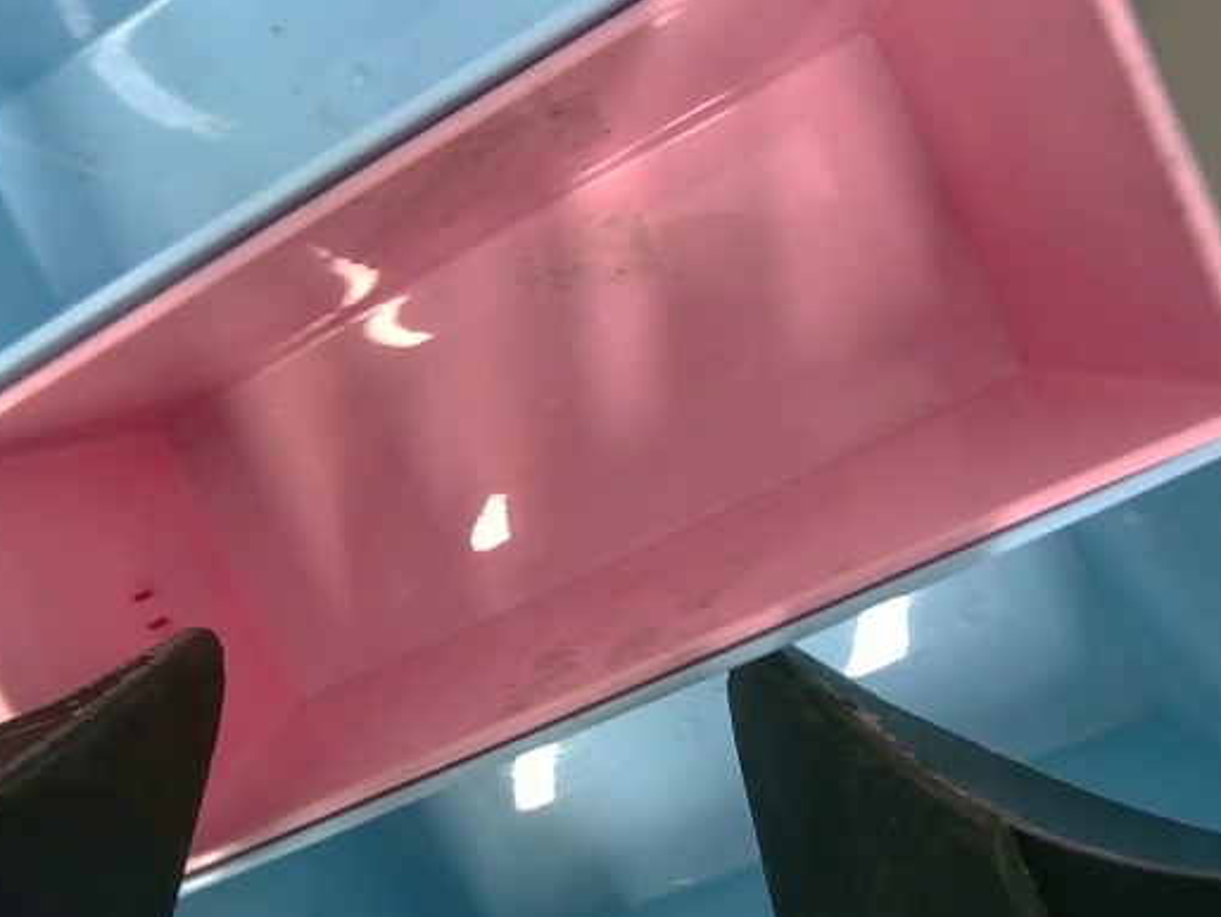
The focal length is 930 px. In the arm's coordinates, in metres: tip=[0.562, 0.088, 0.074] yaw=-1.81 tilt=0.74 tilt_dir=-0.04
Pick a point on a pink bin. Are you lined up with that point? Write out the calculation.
Pink bin: pixel (832, 269)
Spot straight below the gripper: (515, 583)
Gap right in the picture ~ 0.060 m
Gap up in the picture ~ 0.064 m
Picture right, in the arm's axes = (cos(yaw), sin(yaw)) = (cos(-1.81), sin(-1.81)) = (-0.237, -0.972)
Picture up, in the arm's axes = (-sin(yaw), cos(yaw)) = (0.972, -0.237)
Move = gap right * picture right + gap up * picture up = 0.060 * (-0.237, -0.972) + 0.064 * (0.972, -0.237) = (0.048, -0.073) m
Target = tip + move = (0.562, 0.088) + (0.048, -0.073) = (0.610, 0.015) m
Length of the move = sqrt(0.048**2 + (-0.073)**2) = 0.087 m
Lined up (within 0.02 m)? 0.087 >= 0.02, so no
